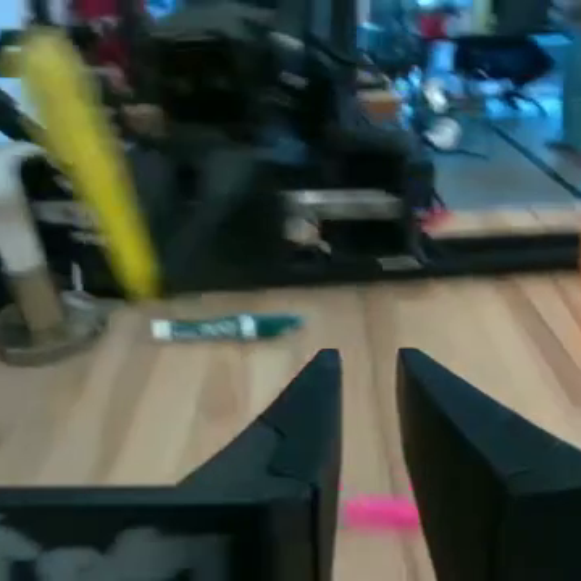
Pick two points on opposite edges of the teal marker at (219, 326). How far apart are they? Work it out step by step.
Physical size ≈ 13.4 cm
Endpoints: (152, 328), (300, 325)
Size in pixels = √((300 - 152)² + (328 - 325)²) = 148 px
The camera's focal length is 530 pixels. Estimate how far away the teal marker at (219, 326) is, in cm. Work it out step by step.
Distance = focal length × physical size / size in pixels = 530 × 13.4 / 148 = 48.0 cm
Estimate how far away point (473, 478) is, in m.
0.068
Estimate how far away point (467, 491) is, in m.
0.070
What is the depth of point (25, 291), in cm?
45.2
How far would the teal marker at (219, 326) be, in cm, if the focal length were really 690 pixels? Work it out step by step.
Distance = focal length × physical size / size in pixels = 690 × 13.4 / 148 = 62.5 cm
